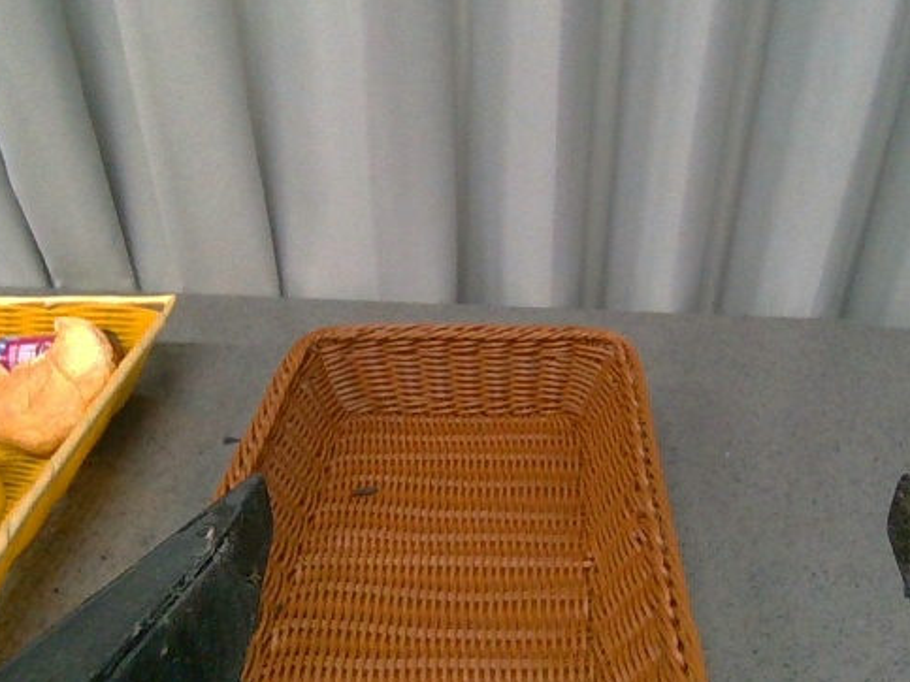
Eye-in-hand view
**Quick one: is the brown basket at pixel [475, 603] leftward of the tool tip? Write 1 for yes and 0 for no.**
1

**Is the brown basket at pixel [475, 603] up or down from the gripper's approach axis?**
To aim directly at the brown basket at pixel [475, 603], the end effector must shift, in its own frame, down.

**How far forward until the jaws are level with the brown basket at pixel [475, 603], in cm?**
Only counting the approach direction, the brown basket at pixel [475, 603] is forward of the fingertip plane by 20 centimeters.

